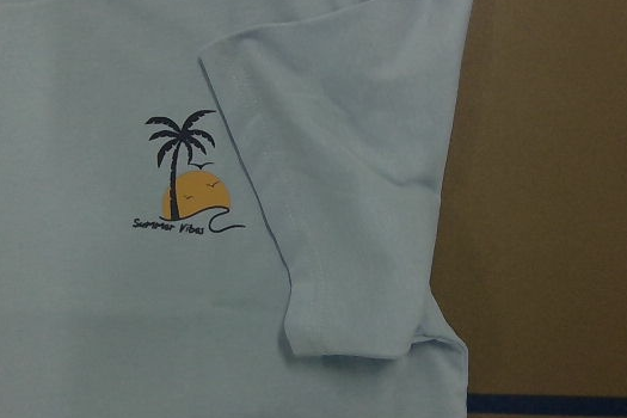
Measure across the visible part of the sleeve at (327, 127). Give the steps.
Physical span ≈ 12.4 cm
Edge pixels: (221, 113), (447, 144)
Apparent span = √((447 - 221)² + (144 - 113)²) = 228 px
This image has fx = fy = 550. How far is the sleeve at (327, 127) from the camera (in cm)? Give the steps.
Distance from the camera = focal length × physical span / apparent span = 550 × 12.4 / 228 = 29.9 cm
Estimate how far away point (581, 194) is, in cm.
29.2
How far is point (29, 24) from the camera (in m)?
0.323
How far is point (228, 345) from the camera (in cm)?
29.0
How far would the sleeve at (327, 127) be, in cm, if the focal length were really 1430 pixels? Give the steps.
Distance from the camera = focal length × physical span / apparent span = 1430 × 12.4 / 228 = 77.8 cm
